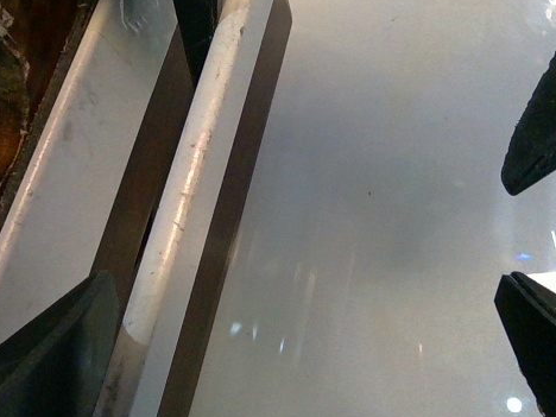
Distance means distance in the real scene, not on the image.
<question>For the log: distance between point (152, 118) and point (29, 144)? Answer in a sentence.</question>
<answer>I'd say 3.9 cm.</answer>
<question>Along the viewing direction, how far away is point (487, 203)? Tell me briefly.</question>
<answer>24.7 cm from the camera.</answer>
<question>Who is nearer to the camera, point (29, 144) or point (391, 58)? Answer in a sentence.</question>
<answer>That's point (29, 144).</answer>
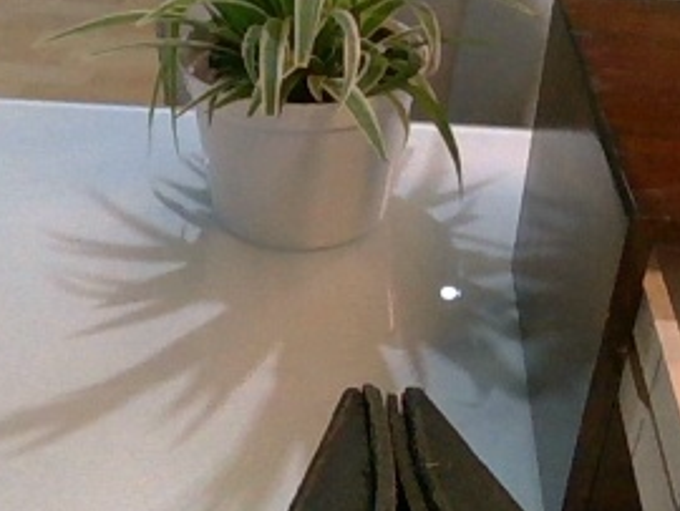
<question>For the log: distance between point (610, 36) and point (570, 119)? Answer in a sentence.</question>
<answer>I'd say 5.9 cm.</answer>
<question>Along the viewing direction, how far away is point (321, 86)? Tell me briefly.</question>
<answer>64.5 cm from the camera.</answer>
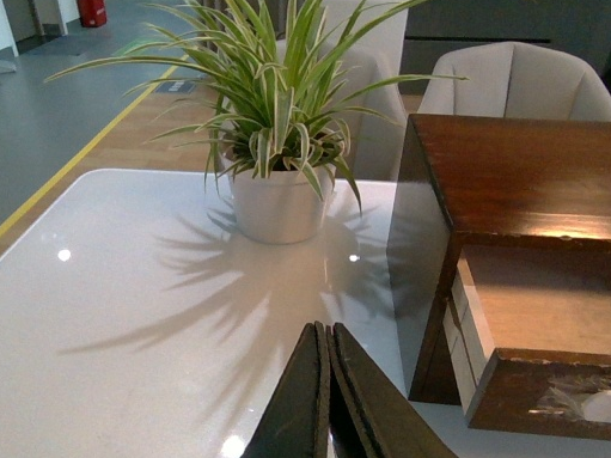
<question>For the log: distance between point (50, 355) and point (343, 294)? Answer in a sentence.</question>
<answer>I'd say 35.3 cm.</answer>
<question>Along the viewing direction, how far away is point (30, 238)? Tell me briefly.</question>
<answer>69.3 cm from the camera.</answer>
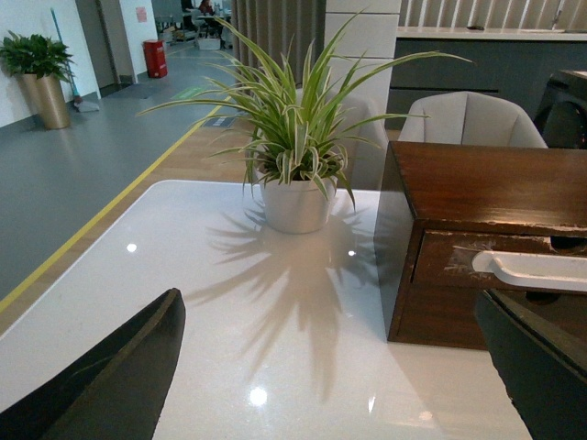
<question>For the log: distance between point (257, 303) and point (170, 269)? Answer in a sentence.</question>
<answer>I'd say 18.3 cm.</answer>
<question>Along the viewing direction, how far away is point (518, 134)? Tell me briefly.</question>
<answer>110.6 cm from the camera.</answer>
